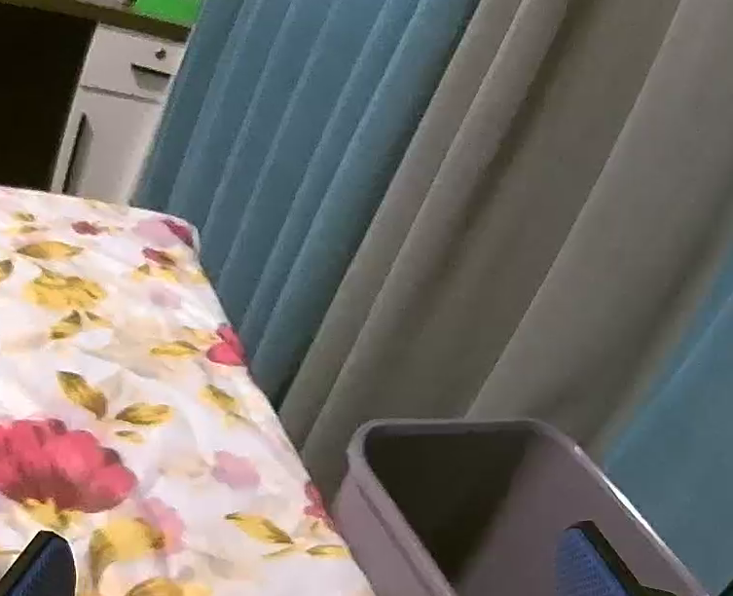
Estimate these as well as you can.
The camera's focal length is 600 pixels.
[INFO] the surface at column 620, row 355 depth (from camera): 43.0cm
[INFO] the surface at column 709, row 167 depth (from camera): 37.2cm
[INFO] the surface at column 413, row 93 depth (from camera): 53.1cm
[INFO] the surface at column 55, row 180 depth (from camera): 123.7cm
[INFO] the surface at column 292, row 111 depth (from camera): 73.7cm
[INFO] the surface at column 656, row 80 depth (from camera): 37.4cm
